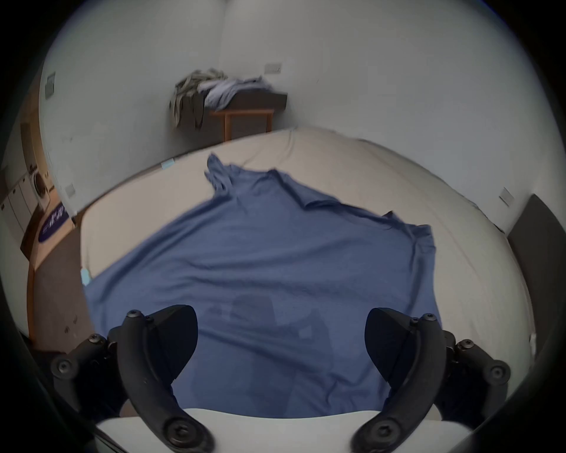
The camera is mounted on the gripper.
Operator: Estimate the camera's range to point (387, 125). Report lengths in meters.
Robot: Point (387, 125) sits about 0.878m away.
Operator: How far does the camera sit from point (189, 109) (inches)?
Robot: Looks like 38.9in.
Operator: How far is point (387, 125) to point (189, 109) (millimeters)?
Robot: It's about 1499mm.
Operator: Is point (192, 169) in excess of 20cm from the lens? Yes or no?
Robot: yes
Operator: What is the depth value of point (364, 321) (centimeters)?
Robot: Depth: 18.6cm.
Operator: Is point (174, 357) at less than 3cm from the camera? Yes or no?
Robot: no
